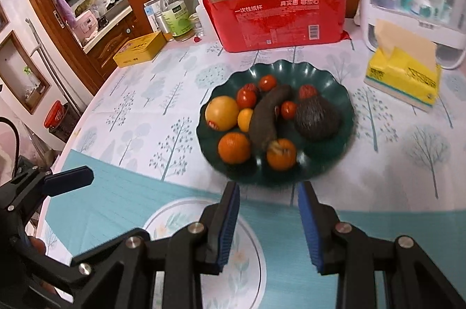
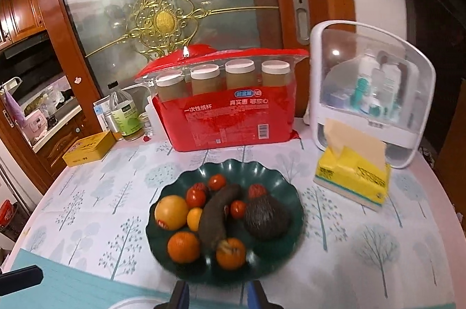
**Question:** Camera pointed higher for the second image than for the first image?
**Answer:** Yes.

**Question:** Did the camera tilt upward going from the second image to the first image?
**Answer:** No.

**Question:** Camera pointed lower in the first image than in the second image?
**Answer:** Yes.

